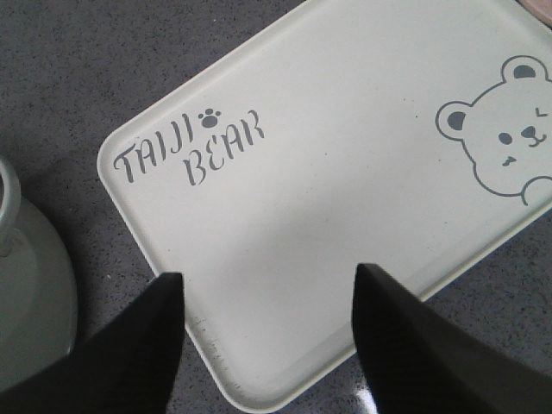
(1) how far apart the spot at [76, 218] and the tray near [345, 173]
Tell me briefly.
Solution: Best guess: 239 mm.
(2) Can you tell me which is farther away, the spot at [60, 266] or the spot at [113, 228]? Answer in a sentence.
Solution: The spot at [113, 228], it's more distant.
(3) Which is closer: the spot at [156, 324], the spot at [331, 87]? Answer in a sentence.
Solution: The spot at [156, 324] is the nearer one.
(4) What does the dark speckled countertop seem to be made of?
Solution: Stone, like granite
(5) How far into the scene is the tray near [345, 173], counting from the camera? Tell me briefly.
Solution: 349 mm, roughly.
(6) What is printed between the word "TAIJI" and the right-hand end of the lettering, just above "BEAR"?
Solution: A small paw print
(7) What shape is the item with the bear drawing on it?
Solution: Rectangle with rounded corners
